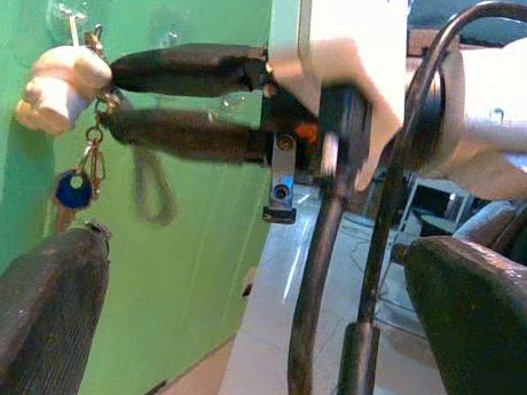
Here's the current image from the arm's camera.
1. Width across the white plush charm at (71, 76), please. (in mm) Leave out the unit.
28
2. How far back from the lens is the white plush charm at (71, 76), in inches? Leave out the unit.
7.8
